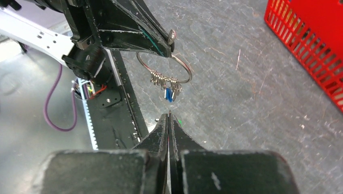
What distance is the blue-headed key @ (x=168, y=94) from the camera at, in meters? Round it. ~0.32 m
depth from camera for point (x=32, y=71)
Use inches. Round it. ~23 in
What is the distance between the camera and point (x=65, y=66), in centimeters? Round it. ~58 cm
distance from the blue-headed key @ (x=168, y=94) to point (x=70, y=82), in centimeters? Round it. ~40 cm
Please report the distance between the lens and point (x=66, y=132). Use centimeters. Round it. ~50 cm
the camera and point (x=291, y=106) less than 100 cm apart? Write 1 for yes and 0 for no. 1
